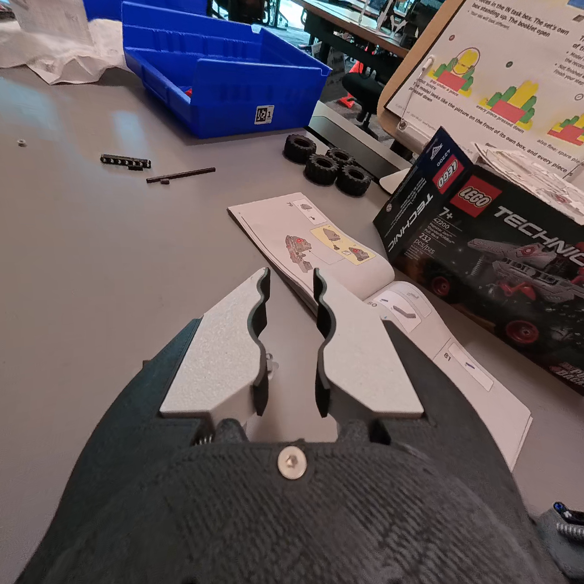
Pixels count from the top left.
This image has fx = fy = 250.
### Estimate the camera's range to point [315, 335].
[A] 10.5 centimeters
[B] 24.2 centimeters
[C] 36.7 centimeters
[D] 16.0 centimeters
B

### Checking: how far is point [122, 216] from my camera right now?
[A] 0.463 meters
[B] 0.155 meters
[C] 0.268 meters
C

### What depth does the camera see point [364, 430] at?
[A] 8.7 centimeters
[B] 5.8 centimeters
B

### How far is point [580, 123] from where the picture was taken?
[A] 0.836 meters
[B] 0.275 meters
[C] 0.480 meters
B

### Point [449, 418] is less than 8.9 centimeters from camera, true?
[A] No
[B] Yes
B

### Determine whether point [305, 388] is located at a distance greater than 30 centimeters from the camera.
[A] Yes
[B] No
B

